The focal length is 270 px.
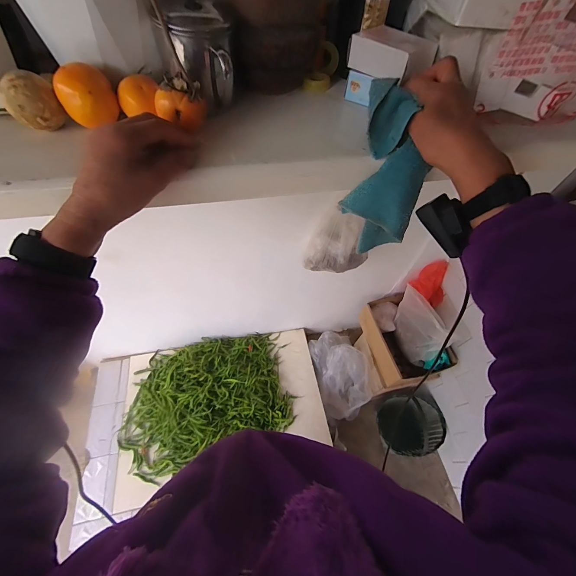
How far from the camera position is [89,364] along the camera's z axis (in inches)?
49.46

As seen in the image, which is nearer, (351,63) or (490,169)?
(490,169)

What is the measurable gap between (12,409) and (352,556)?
10.63 inches

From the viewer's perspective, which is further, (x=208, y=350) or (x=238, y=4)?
(x=208, y=350)

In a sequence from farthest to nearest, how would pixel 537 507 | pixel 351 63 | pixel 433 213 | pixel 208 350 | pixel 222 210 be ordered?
pixel 208 350
pixel 222 210
pixel 351 63
pixel 433 213
pixel 537 507

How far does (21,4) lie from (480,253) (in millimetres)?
540

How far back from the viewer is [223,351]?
1281mm

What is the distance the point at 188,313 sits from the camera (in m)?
1.275

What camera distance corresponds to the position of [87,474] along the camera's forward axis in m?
1.034

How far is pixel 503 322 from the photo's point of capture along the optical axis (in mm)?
266

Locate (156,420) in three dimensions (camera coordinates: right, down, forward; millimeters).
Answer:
(-536, 543, 1122)

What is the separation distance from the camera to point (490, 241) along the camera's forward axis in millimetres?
261

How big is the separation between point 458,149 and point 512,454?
275mm

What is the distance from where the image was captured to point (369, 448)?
4.259ft

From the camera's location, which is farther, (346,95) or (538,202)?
(346,95)

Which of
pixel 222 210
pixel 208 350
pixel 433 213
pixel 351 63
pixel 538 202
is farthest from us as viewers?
pixel 208 350

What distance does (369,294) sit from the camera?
1.299 metres

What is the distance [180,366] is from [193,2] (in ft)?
3.876

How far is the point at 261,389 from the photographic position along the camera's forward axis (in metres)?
1.209

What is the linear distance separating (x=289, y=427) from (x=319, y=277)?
26.17 inches

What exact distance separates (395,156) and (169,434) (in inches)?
47.67

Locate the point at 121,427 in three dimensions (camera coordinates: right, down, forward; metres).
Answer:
(-0.688, 0.574, 1.131)

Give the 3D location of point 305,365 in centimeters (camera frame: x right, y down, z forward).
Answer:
(8.6, 37.1, 131.5)
